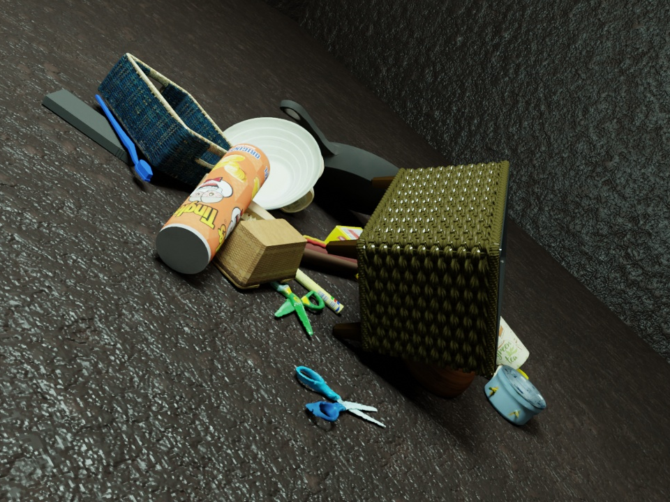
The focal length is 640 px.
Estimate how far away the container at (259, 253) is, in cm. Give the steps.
Edge pixels: (213, 259), (301, 259)
Physical size ≈ 11.0 cm
Apparent size = 301 - 213 = 88 px
Distance from the camera = focal length * physical size / apparent size = 640 * 11.0 / 88 = 80.0 cm
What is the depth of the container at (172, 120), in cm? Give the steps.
Edge pixels: (111, 69), (211, 169)
Physical size ≈ 20.0 cm
Apparent size = sqrt((211 - 111)^2 + (169 - 69)^2) = 141 px
Distance from the camera = focal length * physical size / apparent size = 640 * 20.0 / 141 = 90.8 cm
